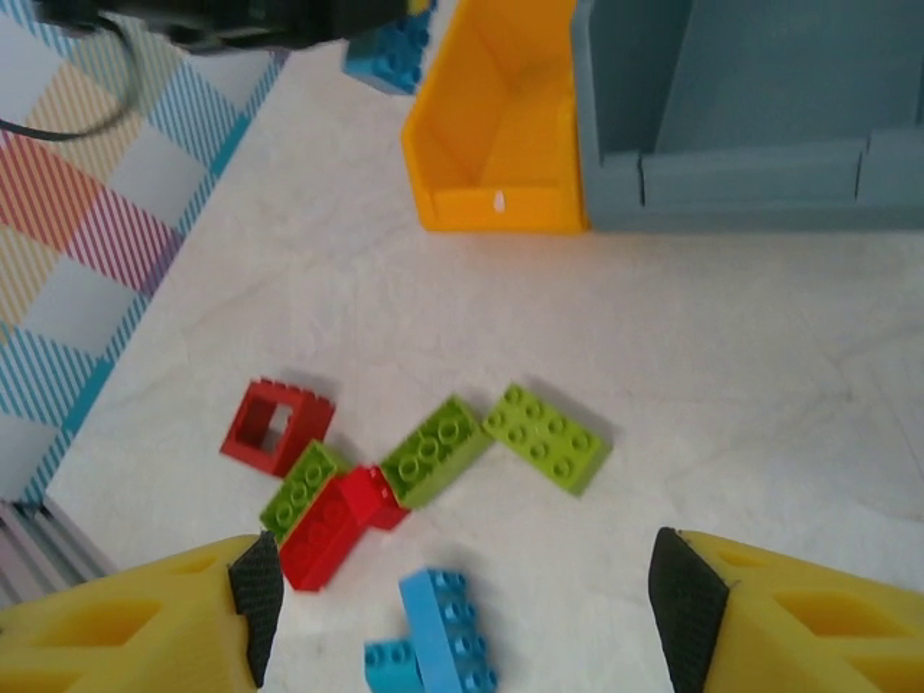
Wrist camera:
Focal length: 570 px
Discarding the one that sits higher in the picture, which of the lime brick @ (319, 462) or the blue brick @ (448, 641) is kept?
the blue brick
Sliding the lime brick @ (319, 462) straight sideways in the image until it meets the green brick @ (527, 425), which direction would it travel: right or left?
right
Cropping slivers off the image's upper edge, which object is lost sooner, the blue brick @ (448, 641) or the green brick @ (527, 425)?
the green brick
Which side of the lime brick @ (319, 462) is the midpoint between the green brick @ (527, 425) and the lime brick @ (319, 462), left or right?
right
